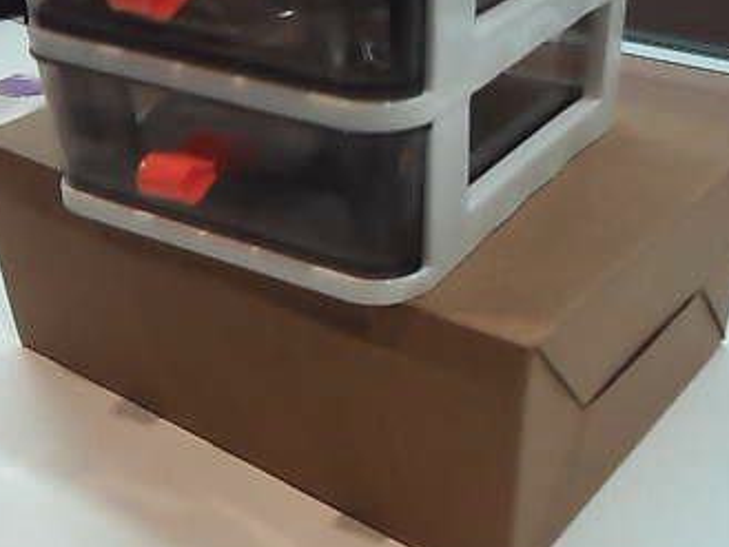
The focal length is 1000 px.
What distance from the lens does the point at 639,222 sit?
0.307m

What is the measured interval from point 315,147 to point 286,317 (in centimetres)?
6.2

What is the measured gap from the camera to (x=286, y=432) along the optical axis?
326 mm

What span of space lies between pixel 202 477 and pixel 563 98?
0.590 ft

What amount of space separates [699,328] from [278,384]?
0.162 m

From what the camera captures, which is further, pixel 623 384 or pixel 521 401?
pixel 623 384

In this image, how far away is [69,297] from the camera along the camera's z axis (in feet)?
1.221

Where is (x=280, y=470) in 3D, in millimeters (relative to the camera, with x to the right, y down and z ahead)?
(-29, 67, 338)

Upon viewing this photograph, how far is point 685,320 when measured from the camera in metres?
0.354

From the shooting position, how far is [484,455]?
0.898 feet

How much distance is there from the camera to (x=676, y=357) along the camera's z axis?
0.358 metres

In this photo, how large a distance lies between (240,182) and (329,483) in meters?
0.105

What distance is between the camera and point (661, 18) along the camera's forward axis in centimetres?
69.3

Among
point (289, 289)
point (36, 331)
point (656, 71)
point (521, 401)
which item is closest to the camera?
point (521, 401)

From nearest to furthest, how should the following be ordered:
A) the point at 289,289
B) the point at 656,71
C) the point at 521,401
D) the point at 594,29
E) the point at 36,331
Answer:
the point at 521,401 < the point at 289,289 < the point at 594,29 < the point at 36,331 < the point at 656,71

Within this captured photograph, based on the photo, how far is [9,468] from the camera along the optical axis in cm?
35.0

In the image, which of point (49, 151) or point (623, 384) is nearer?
point (623, 384)

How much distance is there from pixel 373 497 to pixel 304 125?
12.2 cm

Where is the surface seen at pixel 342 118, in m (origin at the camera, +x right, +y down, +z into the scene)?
(-0.005, -0.037, 0.245)

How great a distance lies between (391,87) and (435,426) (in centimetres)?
9.6

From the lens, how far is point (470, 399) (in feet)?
0.879

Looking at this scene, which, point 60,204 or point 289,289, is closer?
point 289,289

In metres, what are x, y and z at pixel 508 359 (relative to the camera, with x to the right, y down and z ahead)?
(0.037, 0.022, 0.255)
